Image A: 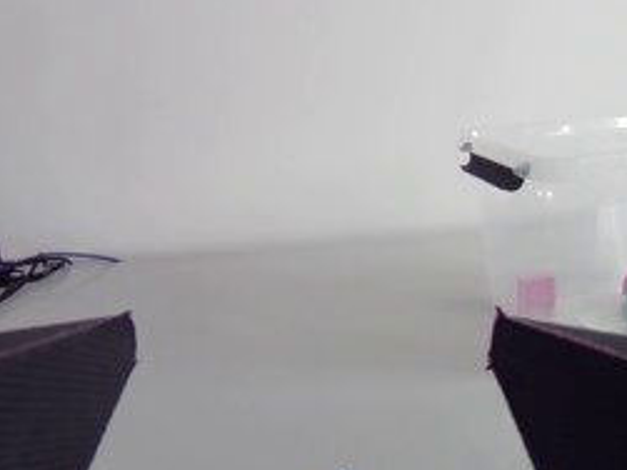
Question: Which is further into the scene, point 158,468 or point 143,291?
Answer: Point 143,291, it's more distant.

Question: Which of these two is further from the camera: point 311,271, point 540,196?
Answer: I think point 311,271.

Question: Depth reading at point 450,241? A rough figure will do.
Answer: About 77 cm.

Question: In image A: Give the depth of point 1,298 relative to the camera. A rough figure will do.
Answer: It's about 69 cm away.

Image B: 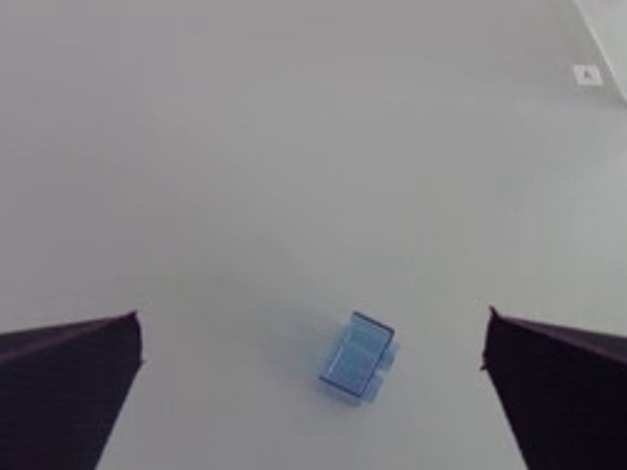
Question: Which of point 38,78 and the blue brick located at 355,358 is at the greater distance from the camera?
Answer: The farther one is point 38,78.

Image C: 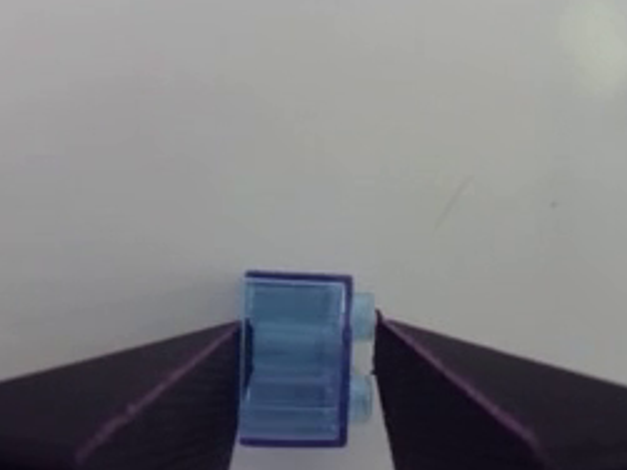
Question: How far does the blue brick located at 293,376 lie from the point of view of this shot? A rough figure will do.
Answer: That's 11 cm.

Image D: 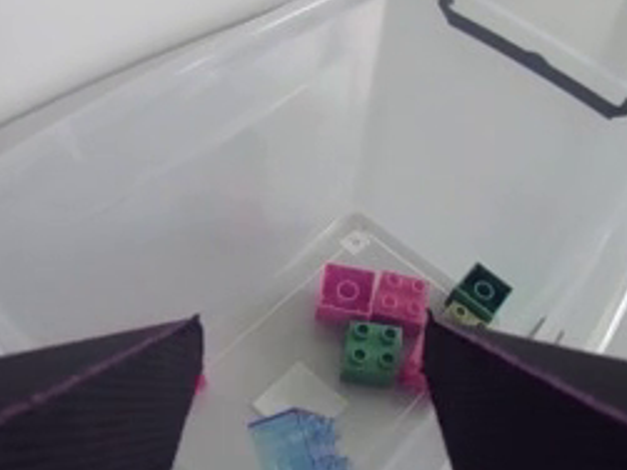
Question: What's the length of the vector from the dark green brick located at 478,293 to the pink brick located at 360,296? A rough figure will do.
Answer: Somewhere around 7 cm.

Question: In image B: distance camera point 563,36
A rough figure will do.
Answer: I'd estimate 32 cm.

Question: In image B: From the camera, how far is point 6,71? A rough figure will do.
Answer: About 34 cm.

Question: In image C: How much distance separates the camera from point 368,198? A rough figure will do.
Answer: The camera is 13 cm from point 368,198.

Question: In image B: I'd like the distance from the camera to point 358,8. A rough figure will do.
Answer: Somewhere near 34 cm.

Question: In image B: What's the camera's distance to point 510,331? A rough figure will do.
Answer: I'd say 10 cm.

